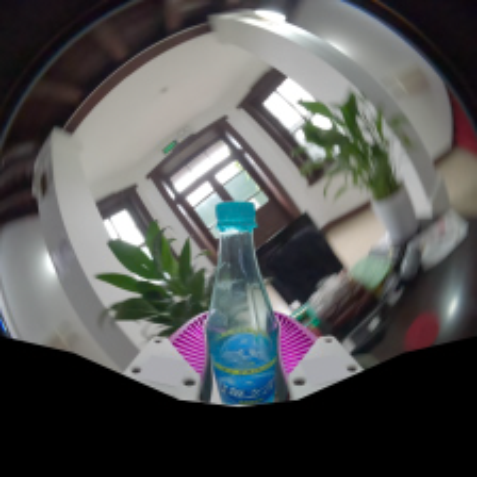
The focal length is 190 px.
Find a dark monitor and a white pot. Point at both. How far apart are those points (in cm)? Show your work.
Dark monitor: pixel (303, 260), depth ~ 89.3 cm
White pot: pixel (392, 216), depth ~ 41.8 cm
Gap in the image plane ~ 23.6 cm
Depth gap = 89.3 - 41.8 = 47.5 cm
Distance = sqrt(gap in the image plane**2 + depth gap**2) = sqrt(23.6**2 + 47.5**2) = 53.0 cm
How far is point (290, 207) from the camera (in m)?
3.20
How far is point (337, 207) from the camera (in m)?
3.10
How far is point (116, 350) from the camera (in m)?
0.86
